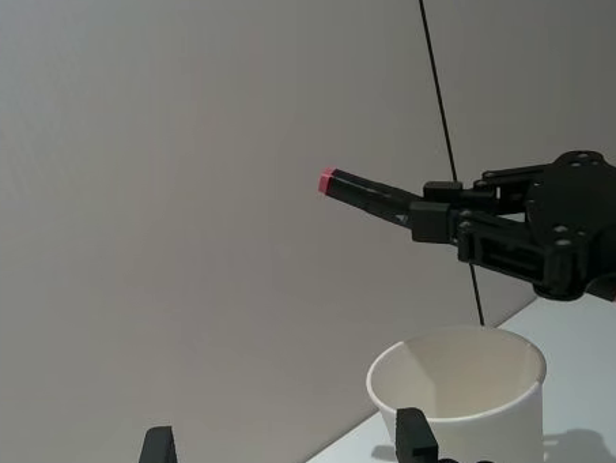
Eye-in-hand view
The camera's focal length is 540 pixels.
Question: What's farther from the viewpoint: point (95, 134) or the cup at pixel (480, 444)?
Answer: Point (95, 134).

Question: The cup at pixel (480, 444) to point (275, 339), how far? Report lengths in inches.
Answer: 6.9 in.

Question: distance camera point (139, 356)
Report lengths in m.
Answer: 0.325 m.

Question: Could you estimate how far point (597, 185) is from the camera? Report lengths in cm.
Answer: 23.5 cm.

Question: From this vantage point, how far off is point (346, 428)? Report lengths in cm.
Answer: 42.8 cm.

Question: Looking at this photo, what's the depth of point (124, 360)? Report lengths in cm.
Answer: 31.9 cm.

